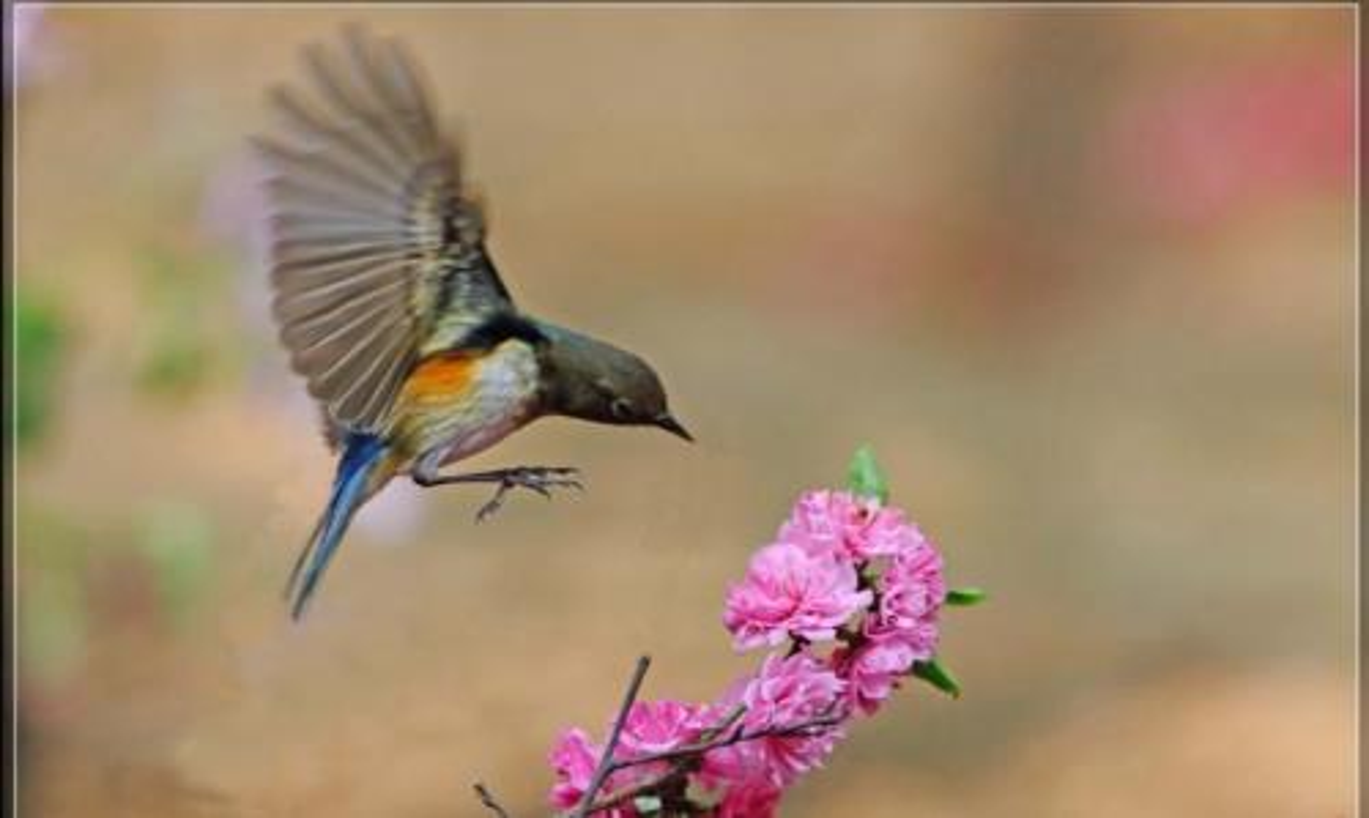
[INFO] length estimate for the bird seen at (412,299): 0.128 m
